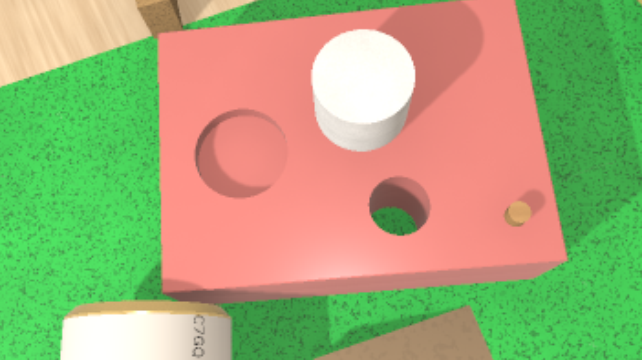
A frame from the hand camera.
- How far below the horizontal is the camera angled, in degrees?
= 74
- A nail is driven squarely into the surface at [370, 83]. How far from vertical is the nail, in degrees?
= 0
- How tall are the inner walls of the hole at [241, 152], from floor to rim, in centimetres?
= 0.8
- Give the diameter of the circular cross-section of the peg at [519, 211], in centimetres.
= 0.8
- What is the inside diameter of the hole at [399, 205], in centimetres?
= 2.3
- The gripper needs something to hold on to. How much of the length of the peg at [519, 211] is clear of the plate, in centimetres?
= 0.7
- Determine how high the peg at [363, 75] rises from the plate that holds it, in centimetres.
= 3.1
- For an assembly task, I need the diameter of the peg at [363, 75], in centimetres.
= 3.7
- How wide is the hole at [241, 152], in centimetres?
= 3.8
